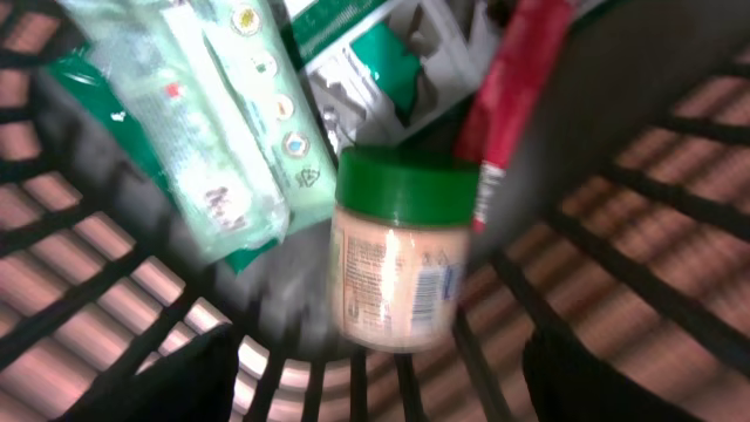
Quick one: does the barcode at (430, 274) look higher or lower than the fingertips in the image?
higher
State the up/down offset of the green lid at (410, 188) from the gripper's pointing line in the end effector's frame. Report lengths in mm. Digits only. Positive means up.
14
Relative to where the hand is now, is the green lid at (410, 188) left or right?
right
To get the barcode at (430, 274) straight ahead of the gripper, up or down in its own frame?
down
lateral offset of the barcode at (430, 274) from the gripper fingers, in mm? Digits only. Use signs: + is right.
23
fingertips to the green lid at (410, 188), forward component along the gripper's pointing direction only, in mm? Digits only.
69
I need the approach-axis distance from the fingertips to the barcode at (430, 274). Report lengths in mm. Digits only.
63
